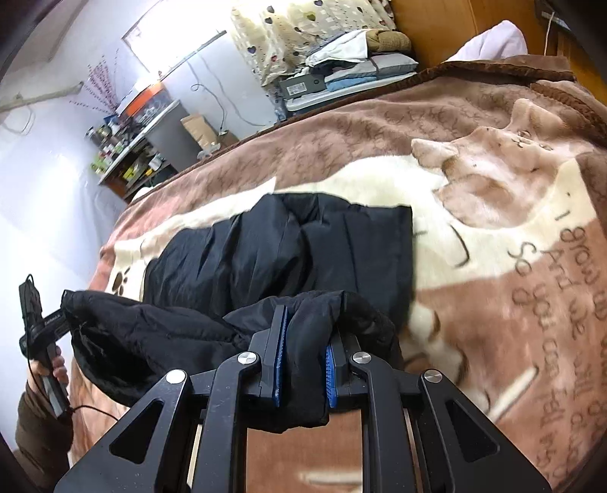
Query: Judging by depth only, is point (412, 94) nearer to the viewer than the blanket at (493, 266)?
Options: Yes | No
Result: No
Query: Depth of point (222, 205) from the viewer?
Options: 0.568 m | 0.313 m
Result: 0.568 m
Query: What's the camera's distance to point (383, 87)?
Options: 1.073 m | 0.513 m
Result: 0.513 m
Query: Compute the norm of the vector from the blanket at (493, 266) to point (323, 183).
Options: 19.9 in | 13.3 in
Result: 13.3 in
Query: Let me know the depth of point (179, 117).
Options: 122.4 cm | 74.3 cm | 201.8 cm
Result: 122.4 cm
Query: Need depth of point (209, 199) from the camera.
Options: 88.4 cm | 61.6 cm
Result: 61.6 cm
